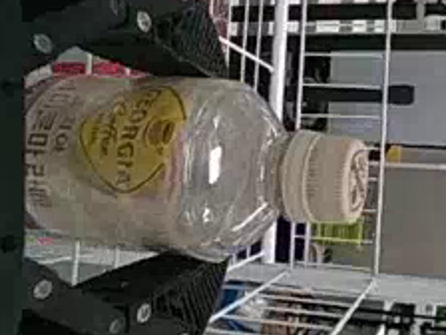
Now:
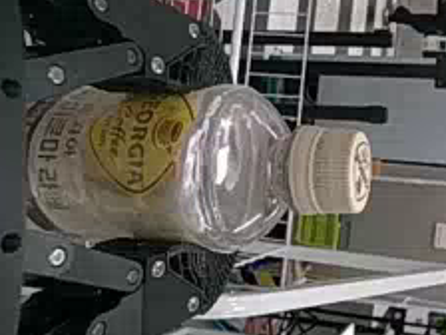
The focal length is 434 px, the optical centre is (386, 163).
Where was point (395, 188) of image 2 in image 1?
[419, 175]
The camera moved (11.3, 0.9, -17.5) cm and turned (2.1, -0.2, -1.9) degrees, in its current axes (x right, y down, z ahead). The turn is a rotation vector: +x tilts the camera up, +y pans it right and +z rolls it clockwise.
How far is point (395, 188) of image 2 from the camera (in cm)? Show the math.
Same point in image 1: (419, 175)
Lens distortion: small
With the camera's turn undone = (419, 175) rotated by (-2.1, 0.2, 1.9) degrees = (420, 192)
Parallax in x = 420 - 395 = 25 px
Pixels from centre = 420 - 386 = 34 px
Depth = (focal length * move right - pixels from centre * move ahead) / parallax = (434 * 11.3 - 34 * (-17.5)) / 25 = (4904.2 - (-595)) / 25 = 5499.2 / 25 = 220.0 cm
